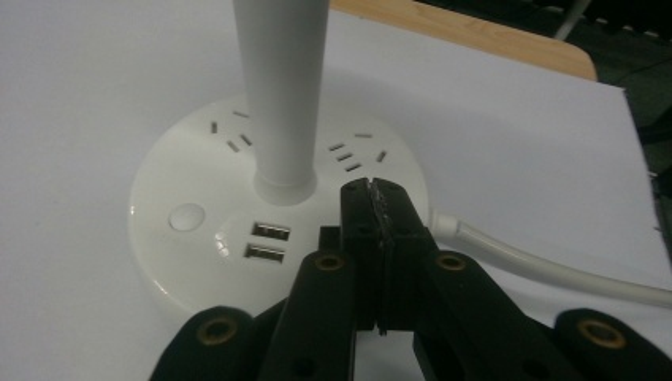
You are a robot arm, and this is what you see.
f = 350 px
Looking at the button at (187,216), how wide is it? (Unit: millimetres) 13
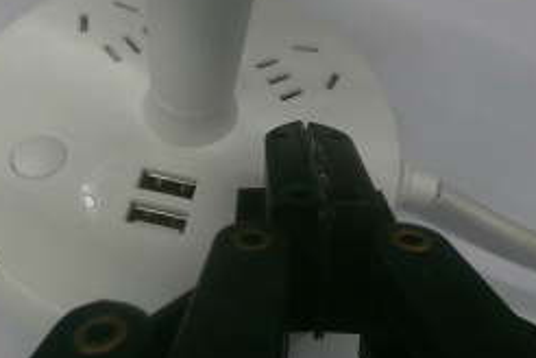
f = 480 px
Looking at the round button at (40,156), how wide is it? (Unit: millimetres) 12
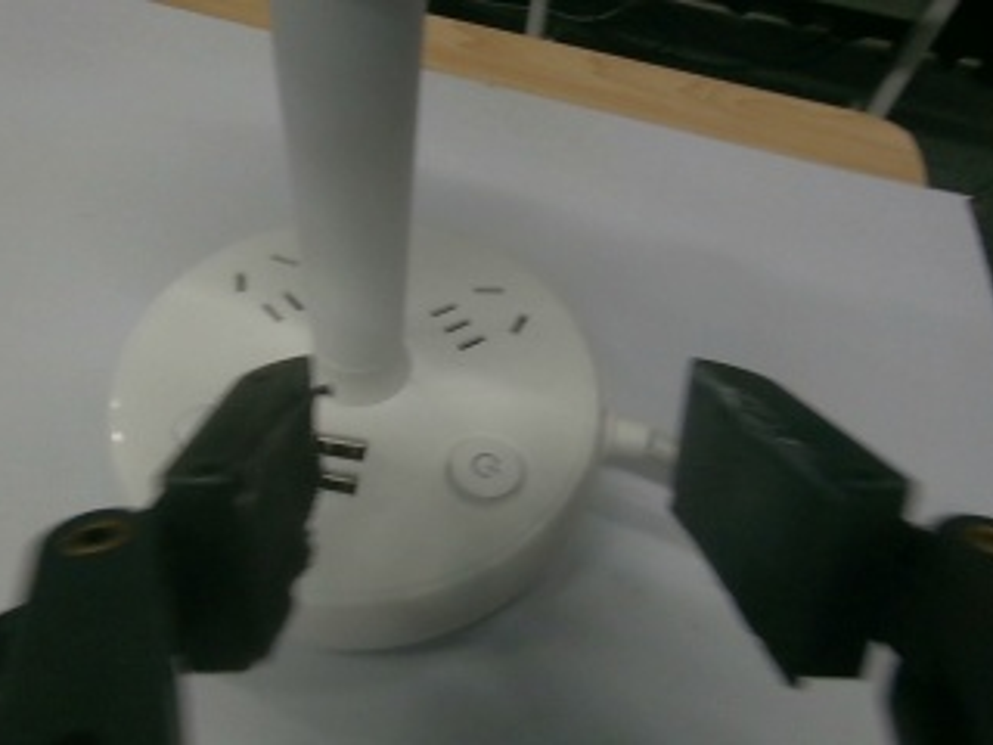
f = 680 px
Looking at the round power button at (485,470), how wide is it? (Unit: millimetres) 16
